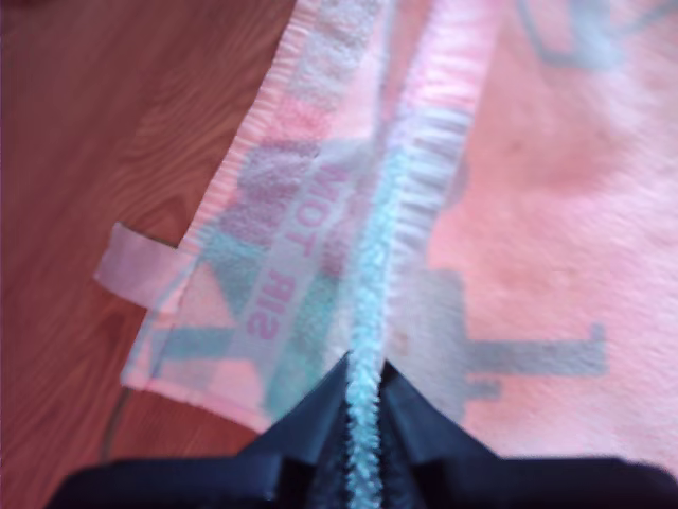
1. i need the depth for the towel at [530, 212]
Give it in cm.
It's about 21.6 cm away.
